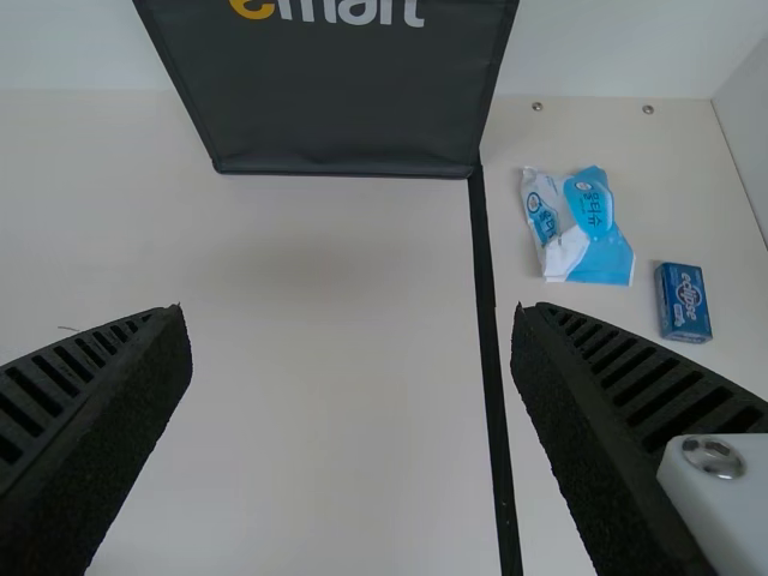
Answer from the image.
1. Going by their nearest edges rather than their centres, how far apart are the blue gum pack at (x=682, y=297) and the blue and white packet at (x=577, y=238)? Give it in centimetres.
4
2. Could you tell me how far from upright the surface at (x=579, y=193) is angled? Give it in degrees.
75
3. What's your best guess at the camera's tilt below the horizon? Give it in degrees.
65
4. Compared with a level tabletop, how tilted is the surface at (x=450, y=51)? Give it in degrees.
87
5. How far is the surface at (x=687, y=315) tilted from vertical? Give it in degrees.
89
